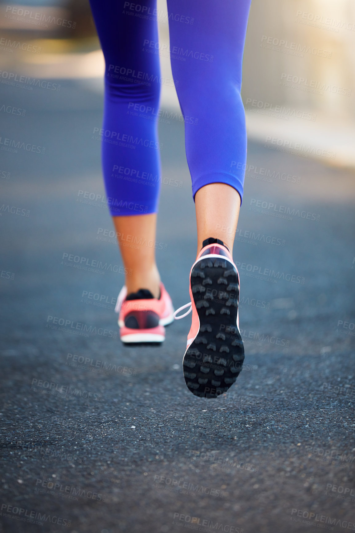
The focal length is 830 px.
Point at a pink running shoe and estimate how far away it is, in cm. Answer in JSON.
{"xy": [212, 322], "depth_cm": 136.1}
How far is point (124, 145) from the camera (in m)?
1.698
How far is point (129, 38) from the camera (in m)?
1.597
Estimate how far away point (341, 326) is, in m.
1.947
